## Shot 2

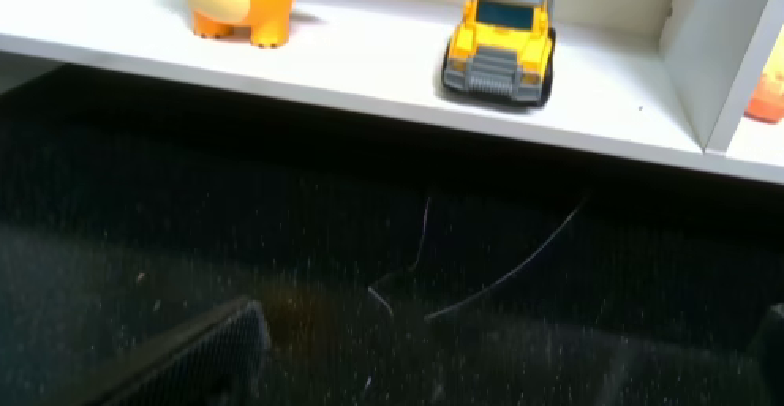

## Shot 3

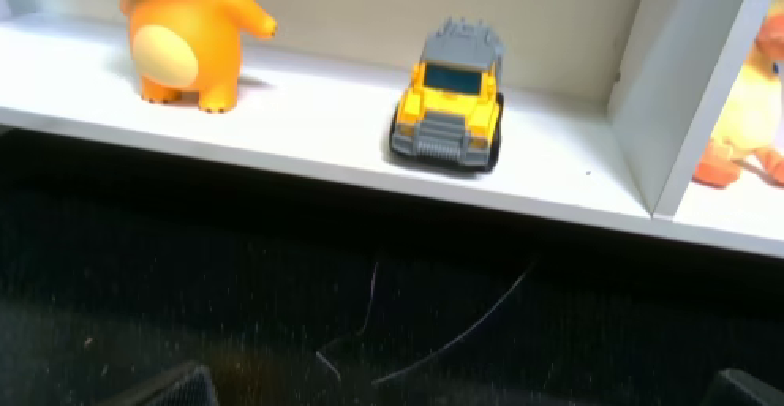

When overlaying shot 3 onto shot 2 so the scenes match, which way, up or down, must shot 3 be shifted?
up
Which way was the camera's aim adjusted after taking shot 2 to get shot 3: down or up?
up
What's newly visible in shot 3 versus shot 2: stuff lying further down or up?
up
